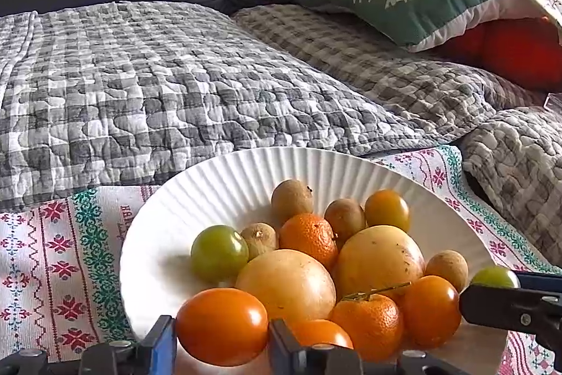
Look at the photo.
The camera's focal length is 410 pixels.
For a loop over y counting up from 0 in top-left-origin pixel coordinates, which is reached first, the orange tomato located at (222, 324) or the green tomato located at (219, 251)?
=> the green tomato
Would the green tomato located at (219, 251) need a longer hook than the orange tomato located at (222, 324) to pull it in to the camera?
=> yes
Suppose we store range-from-camera for the orange tomato located at (222, 324) and the green tomato located at (219, 251). Which gets the maximum of the two ranges, the green tomato located at (219, 251) or the orange tomato located at (222, 324)?
=> the green tomato
